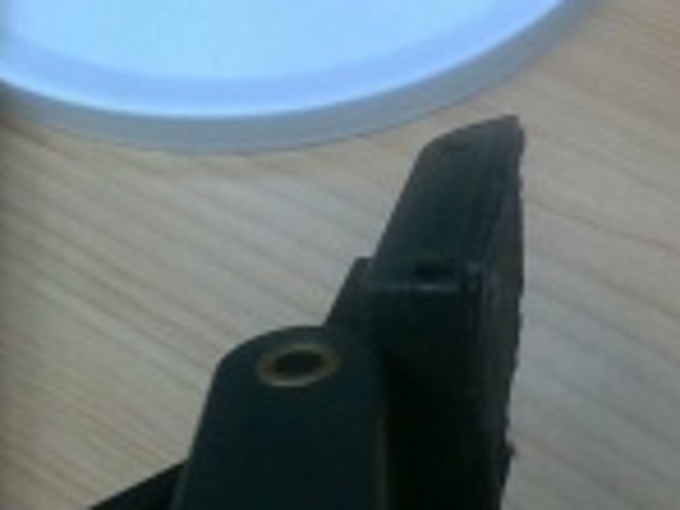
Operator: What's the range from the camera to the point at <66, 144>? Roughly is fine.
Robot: roughly 0.24 meters
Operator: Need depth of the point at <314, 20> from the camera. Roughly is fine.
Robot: roughly 0.24 meters
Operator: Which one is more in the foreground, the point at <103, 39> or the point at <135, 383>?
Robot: the point at <135, 383>
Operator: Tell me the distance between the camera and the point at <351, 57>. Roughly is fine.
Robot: roughly 0.23 meters
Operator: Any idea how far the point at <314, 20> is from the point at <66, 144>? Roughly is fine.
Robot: roughly 0.06 meters
